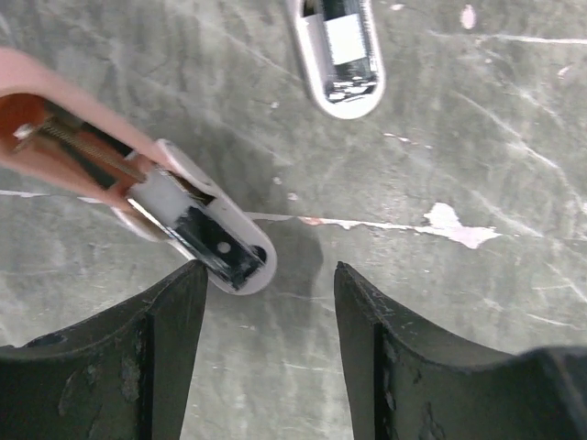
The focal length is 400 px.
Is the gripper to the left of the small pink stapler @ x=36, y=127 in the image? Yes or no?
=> no
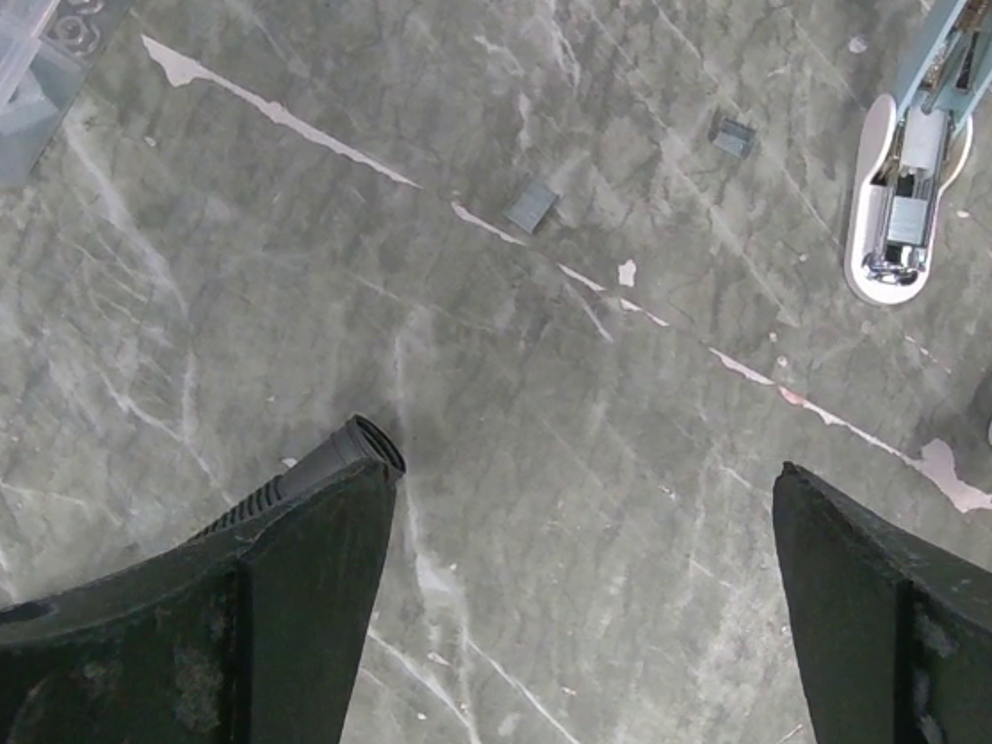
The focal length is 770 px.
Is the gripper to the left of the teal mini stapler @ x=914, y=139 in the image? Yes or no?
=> yes
